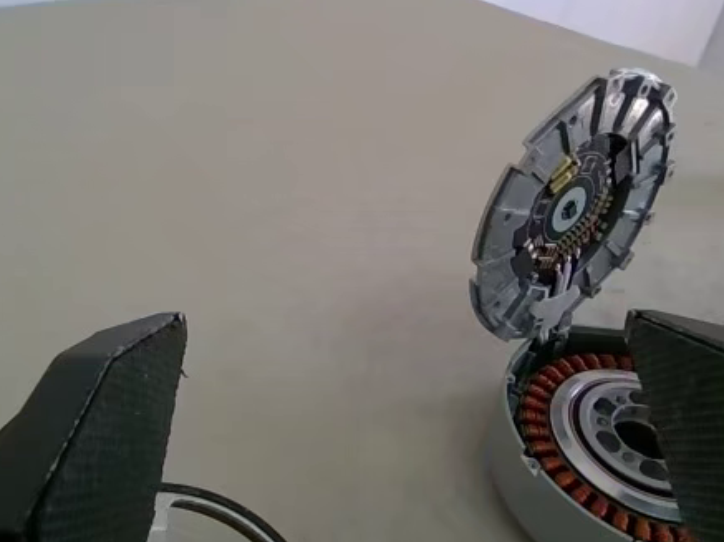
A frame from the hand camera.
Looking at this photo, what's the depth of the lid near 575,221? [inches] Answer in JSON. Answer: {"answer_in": 7.6}
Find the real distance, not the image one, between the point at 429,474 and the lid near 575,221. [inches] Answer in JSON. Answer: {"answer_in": 3.4}
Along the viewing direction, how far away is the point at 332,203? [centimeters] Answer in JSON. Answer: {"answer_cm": 31.1}
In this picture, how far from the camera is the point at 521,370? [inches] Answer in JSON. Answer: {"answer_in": 8.1}
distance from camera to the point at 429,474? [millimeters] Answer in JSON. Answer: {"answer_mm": 194}
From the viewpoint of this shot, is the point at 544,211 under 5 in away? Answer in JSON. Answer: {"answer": false}
